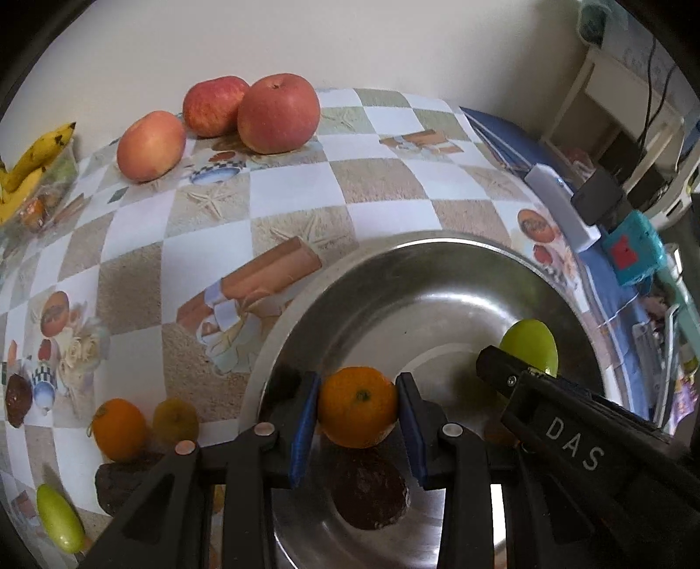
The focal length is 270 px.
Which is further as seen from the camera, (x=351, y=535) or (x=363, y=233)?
(x=363, y=233)

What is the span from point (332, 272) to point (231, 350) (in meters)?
0.070

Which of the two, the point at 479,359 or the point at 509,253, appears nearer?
the point at 479,359

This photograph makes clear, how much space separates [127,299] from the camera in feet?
0.434

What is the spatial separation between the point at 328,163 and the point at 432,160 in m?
0.104

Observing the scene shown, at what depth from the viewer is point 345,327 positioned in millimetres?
141

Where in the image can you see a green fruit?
(59, 518)

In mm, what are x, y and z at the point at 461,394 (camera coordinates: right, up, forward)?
(63, -51, 144)

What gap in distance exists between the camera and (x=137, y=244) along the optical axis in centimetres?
14.6

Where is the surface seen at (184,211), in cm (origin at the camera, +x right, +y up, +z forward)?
(-12.7, 7.2, 16.2)

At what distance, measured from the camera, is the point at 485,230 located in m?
0.190

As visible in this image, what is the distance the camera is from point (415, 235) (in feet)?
0.472

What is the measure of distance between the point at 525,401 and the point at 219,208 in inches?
8.06

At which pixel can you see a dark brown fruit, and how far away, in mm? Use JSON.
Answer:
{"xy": [370, 494], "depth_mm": 97}

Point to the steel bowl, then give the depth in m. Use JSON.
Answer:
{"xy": [437, 280], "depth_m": 0.159}

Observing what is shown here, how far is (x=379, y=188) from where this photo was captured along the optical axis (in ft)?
0.620

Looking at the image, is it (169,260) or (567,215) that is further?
(567,215)

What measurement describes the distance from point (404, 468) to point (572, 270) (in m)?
0.234

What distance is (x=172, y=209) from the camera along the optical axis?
16.2cm

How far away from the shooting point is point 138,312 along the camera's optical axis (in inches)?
5.18
